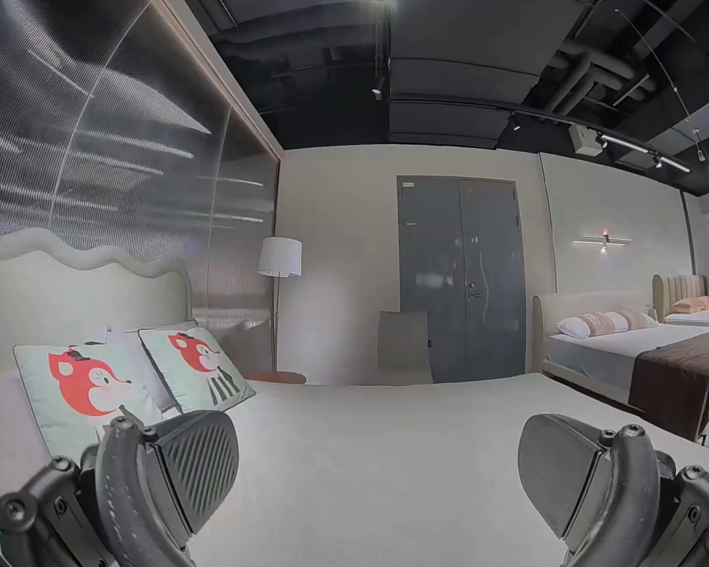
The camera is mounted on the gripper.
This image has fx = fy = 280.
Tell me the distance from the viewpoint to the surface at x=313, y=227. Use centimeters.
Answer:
300.6 cm
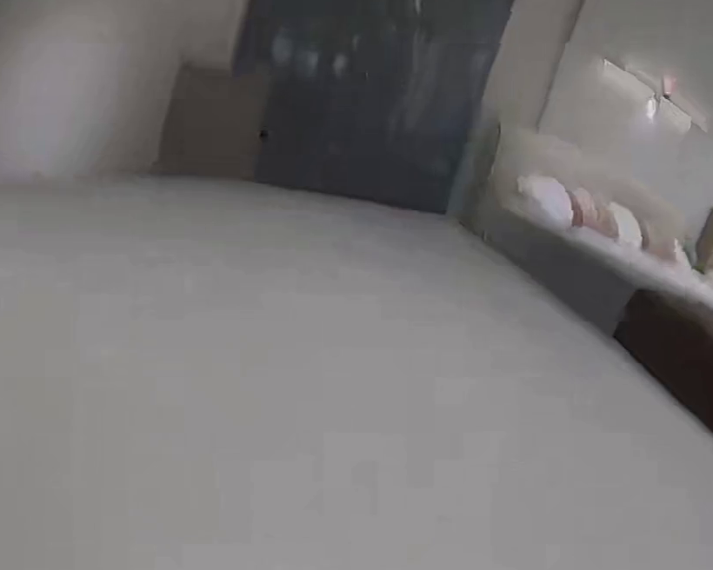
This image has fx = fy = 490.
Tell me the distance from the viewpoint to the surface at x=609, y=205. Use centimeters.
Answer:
290.1 cm
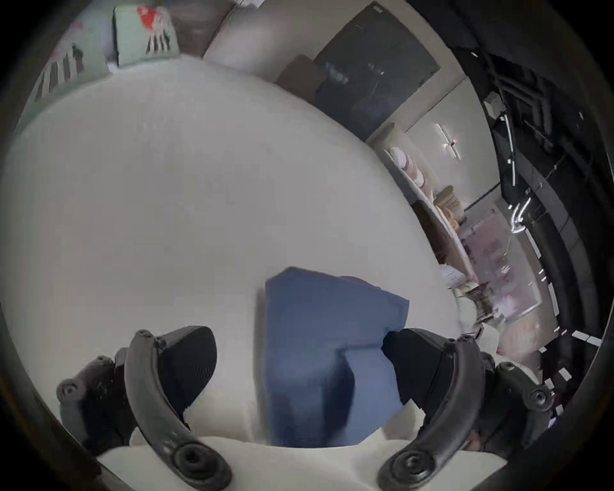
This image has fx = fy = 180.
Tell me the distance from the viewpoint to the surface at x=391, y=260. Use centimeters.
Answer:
37.3 cm
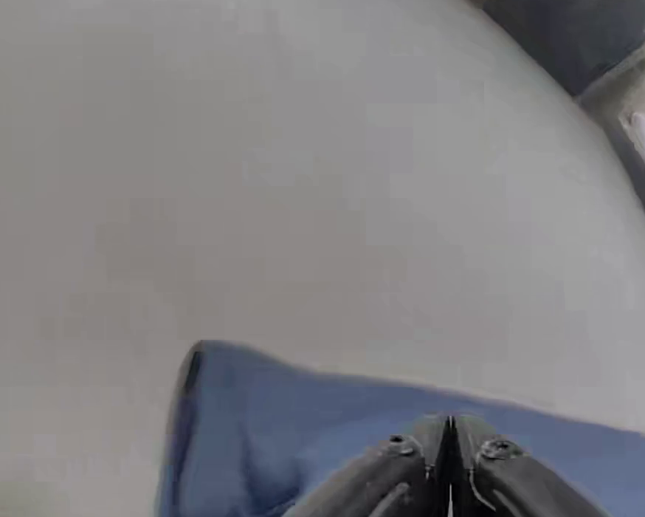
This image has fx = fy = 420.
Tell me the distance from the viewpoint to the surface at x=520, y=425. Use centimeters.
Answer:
27.3 cm
